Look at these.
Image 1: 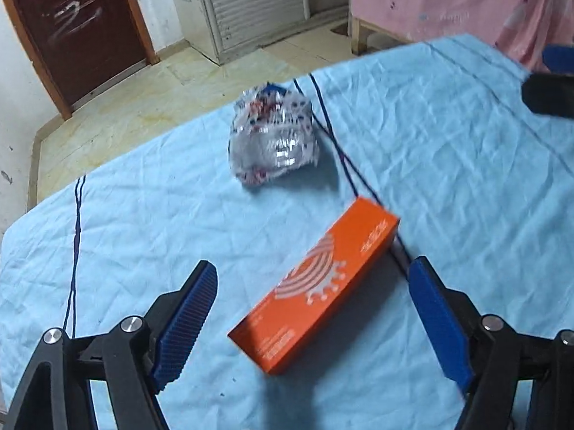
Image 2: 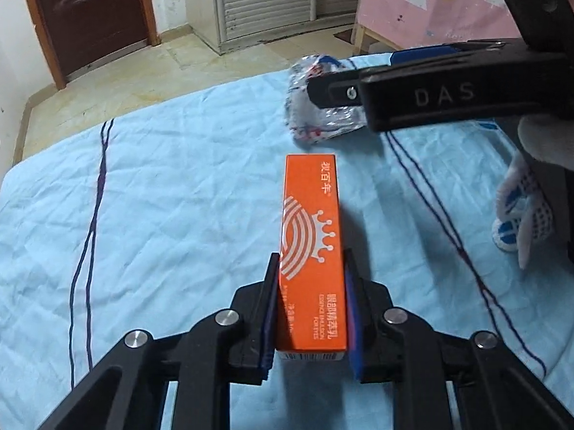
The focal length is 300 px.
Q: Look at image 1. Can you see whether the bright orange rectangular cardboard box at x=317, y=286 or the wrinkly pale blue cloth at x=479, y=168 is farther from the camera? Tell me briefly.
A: The wrinkly pale blue cloth lies farther out.
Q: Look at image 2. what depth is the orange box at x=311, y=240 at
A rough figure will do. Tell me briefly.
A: 0.11 m.
